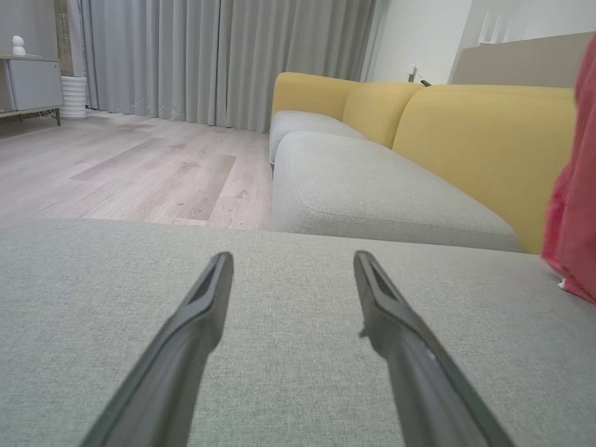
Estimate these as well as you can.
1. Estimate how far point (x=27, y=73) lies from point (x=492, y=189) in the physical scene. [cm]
274.4cm
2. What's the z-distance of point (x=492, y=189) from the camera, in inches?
34.7in
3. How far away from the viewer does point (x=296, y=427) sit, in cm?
17.2cm
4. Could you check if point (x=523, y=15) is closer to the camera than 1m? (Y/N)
N
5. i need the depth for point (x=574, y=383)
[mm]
230mm
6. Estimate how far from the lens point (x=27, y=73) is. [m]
1.940m
